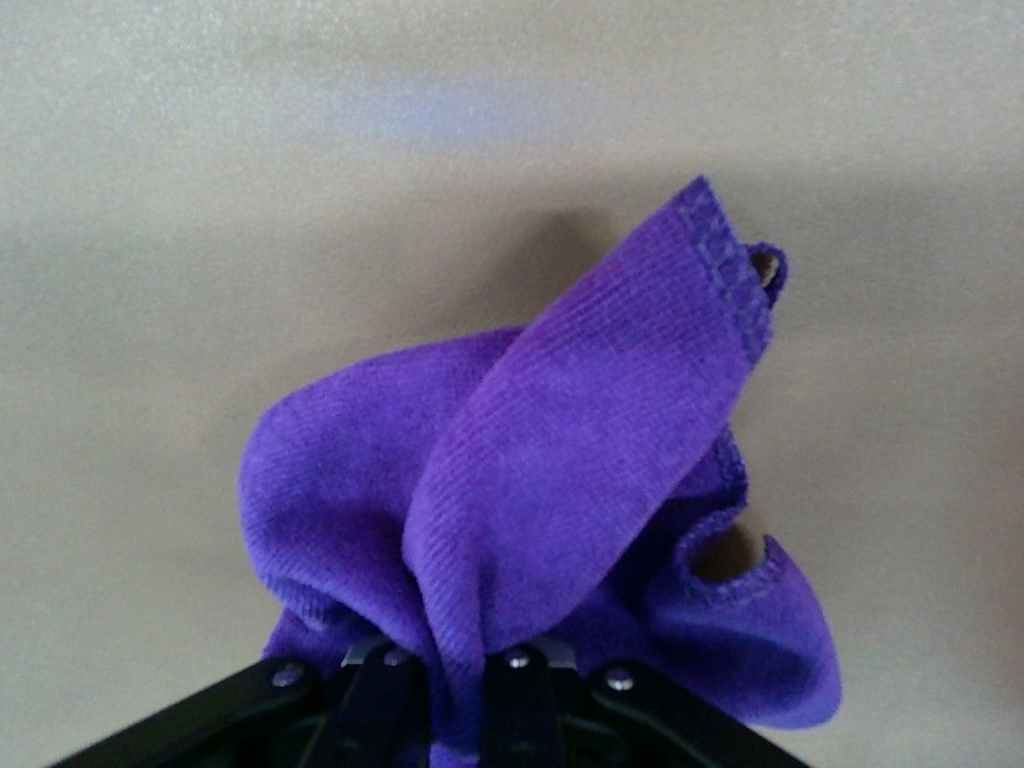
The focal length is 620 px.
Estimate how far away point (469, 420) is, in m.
0.113
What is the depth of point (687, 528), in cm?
13.8
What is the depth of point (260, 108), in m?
0.120
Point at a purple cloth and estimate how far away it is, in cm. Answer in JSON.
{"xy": [468, 496], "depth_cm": 11.2}
